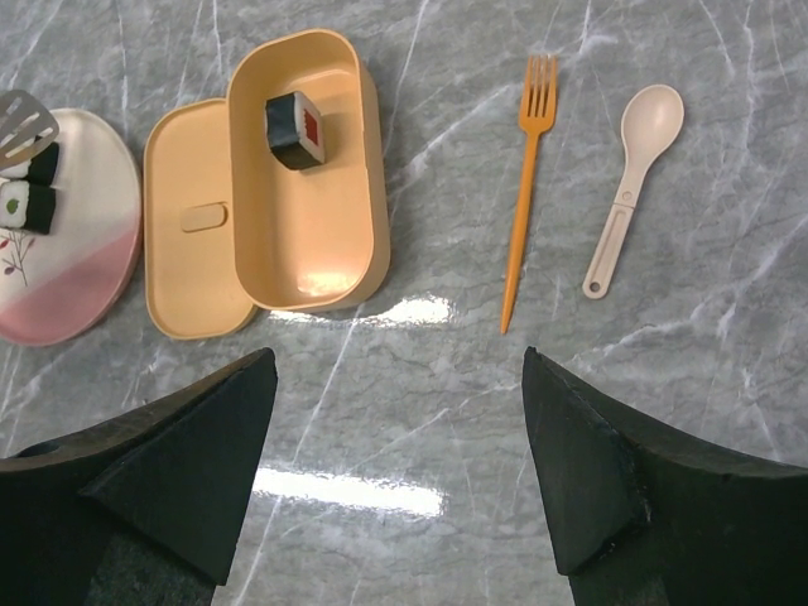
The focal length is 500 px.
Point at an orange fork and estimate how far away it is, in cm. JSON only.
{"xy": [537, 110], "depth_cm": 32.7}
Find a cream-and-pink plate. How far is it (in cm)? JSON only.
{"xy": [63, 278], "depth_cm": 42.0}
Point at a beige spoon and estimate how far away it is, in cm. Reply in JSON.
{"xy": [654, 112], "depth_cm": 29.6}
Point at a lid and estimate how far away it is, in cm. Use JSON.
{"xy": [197, 299], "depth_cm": 38.1}
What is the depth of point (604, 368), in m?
0.30
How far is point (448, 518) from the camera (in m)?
0.32
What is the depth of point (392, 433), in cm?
33.3
